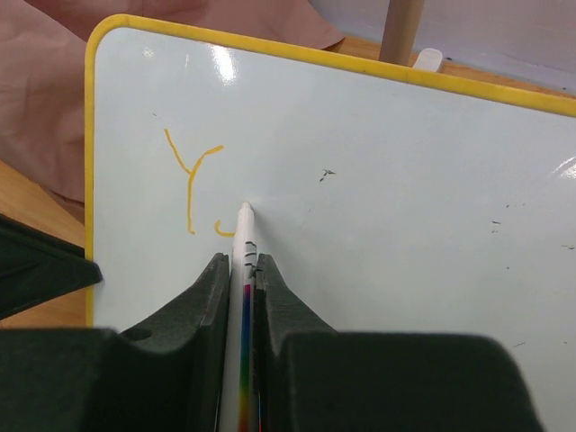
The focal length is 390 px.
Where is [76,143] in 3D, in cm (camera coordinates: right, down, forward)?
(-15.8, -5.4, 27.8)

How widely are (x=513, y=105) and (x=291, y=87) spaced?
0.09 metres

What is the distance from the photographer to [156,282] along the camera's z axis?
8.72 inches

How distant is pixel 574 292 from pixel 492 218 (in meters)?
0.04

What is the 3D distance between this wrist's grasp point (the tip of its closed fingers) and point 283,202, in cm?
4.6

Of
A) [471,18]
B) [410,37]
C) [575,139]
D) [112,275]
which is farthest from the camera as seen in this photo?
[471,18]

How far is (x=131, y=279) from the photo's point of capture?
227 mm

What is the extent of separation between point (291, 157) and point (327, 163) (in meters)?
0.02

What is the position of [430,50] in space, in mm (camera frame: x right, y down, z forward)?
(178, -207, 495)

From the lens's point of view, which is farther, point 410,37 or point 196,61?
point 410,37

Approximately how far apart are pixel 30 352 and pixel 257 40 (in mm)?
161

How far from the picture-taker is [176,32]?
0.567 feet

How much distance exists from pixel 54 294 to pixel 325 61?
0.20 meters

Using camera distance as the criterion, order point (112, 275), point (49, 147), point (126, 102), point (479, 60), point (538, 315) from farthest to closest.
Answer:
point (479, 60), point (49, 147), point (112, 275), point (126, 102), point (538, 315)

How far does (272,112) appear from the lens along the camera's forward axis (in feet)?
0.57

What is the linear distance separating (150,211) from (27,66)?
0.12 meters

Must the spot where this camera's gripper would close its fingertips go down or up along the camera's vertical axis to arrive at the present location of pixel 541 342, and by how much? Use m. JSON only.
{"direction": "down", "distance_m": 0.035}

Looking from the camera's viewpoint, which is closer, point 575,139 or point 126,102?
point 575,139

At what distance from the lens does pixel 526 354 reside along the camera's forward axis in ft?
0.57

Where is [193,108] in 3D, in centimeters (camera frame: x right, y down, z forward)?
(-4.5, -5.1, 18.2)

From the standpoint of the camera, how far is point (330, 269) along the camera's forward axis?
188mm

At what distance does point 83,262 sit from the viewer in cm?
22.9

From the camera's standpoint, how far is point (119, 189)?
0.21 metres

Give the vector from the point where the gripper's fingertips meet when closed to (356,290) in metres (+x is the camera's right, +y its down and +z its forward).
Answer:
(0.049, 0.017, 0.039)

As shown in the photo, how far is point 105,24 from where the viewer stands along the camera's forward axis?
18.1 centimetres

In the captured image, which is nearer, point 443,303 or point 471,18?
point 443,303

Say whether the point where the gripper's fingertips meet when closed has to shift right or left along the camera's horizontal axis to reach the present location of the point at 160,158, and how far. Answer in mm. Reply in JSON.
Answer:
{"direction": "left", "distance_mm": 49}
